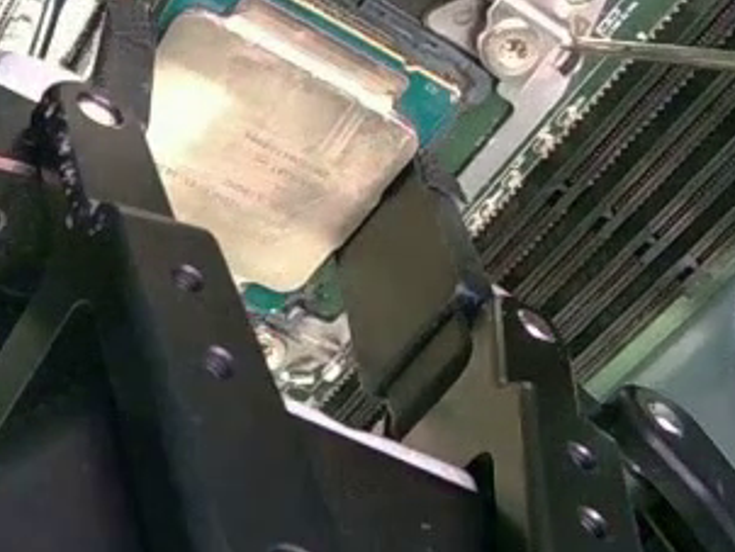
**Question:** Depth reading at the cpu located at 278,105?
**Answer:** 138 mm

**Question:** Depth reading at the spot at 724,130?
**Answer:** 170 mm

**Question:** Depth reading at the spot at 714,545?
**Answer:** 108 mm

